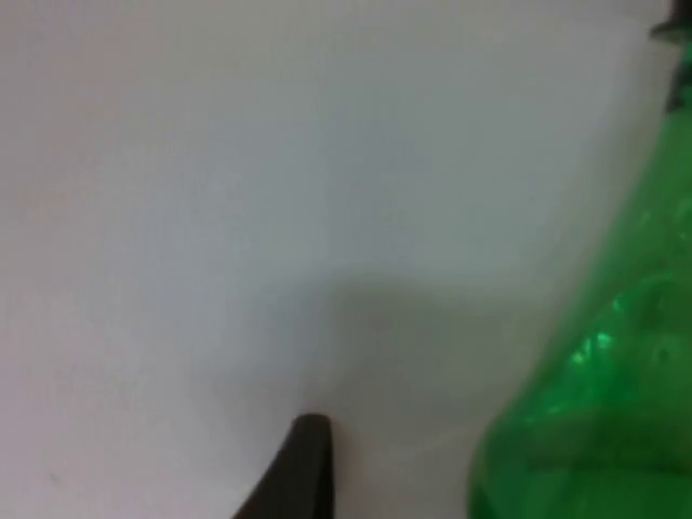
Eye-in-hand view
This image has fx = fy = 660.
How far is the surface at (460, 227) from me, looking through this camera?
103 mm
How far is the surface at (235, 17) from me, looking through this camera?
95 mm
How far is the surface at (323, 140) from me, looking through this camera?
100 mm
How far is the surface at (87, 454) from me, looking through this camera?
114 mm
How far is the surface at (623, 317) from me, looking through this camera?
96 mm
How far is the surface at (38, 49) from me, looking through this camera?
96 mm
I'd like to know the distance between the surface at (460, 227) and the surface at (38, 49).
68 mm
